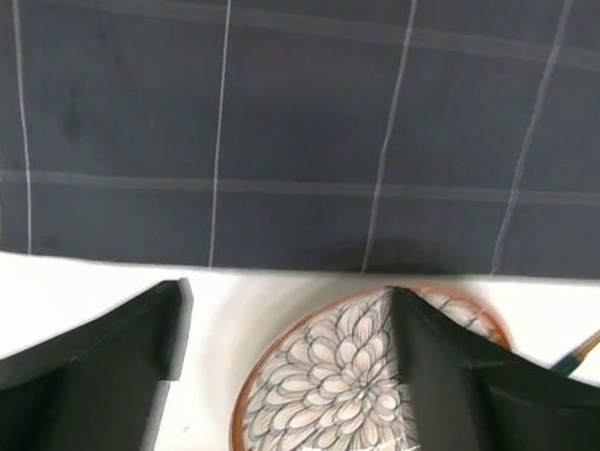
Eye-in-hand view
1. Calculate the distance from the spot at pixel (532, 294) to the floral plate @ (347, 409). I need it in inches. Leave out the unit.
6.5
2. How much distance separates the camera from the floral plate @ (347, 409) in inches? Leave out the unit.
13.9
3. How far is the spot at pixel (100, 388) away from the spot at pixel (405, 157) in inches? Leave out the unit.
9.3
